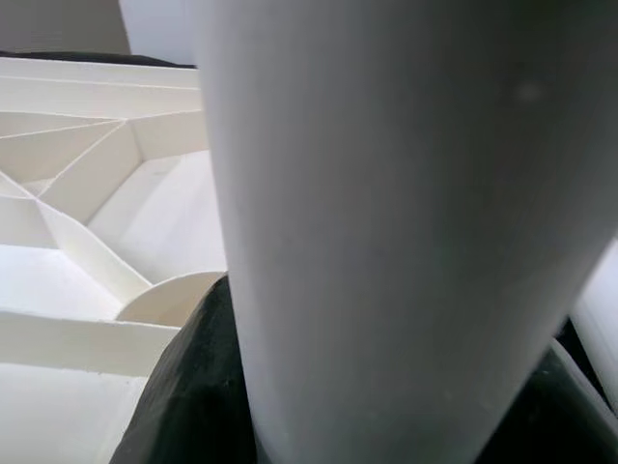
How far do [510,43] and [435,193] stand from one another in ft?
0.058

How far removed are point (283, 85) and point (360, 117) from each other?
0.033ft

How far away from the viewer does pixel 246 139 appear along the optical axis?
0.173 ft

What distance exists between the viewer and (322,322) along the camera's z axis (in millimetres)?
57

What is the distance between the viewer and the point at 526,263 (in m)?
0.053

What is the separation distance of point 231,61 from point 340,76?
14mm

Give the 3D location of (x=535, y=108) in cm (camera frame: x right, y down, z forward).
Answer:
(2.5, -1.3, 4.4)

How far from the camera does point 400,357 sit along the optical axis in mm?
58

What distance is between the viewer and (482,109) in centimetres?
4.3

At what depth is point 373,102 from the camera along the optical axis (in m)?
0.044

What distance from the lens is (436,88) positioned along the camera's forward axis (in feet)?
0.141

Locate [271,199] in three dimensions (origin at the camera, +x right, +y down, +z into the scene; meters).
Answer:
(-0.005, -0.004, 0.054)

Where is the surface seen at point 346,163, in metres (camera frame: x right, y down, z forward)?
(0.005, -0.008, 0.048)

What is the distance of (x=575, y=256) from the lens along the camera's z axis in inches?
2.22

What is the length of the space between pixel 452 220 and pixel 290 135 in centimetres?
2.3

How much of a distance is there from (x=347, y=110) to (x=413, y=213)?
0.049ft

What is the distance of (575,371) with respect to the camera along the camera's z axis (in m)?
0.065

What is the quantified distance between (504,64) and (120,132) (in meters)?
0.321
